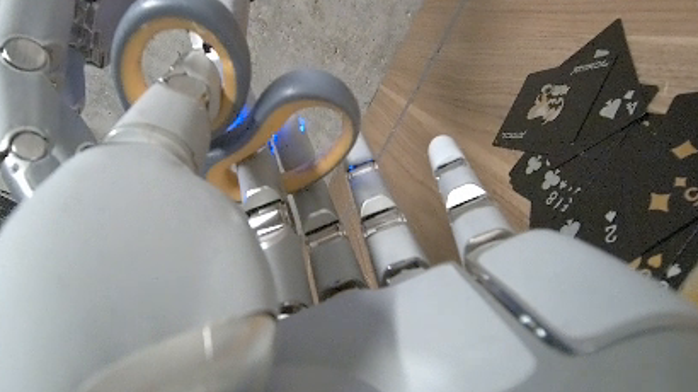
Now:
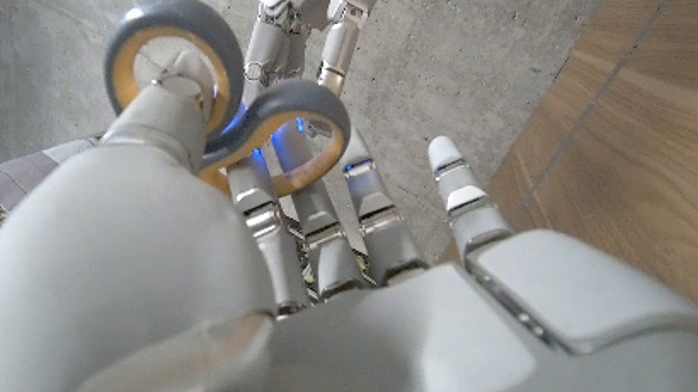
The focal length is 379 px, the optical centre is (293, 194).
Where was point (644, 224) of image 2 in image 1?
[425, 232]
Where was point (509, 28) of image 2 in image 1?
[333, 61]
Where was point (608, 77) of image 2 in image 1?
[402, 111]
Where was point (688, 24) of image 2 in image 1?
[447, 76]
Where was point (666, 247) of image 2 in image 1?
[437, 251]
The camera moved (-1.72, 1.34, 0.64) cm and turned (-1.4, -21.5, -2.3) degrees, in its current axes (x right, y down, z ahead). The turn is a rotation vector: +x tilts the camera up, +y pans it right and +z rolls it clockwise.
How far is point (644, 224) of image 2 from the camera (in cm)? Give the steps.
Same point in image 1: (425, 232)
Lens distortion: small
With the camera's turn undone = (425, 232) rotated by (1.4, 21.5, 2.3) degrees = (616, 241)
Shift in x = 616 - 644 = -28 px
Pixels from centre = 616 - 293 = 323 px
Depth = (focal length * move right - pixels from centre * move ahead) / shift = (379 * (-1.72) - 323 * 0.64) / (-28) = (-651.88 - 206.72) / (-28) = -858.6 / (-28) = 30.7 cm
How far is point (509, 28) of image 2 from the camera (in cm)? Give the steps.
Same point in image 1: (333, 61)
Lens distortion: small, but non-square pixels can throw off triangulation
Depth by eye ≈ 68.9 cm
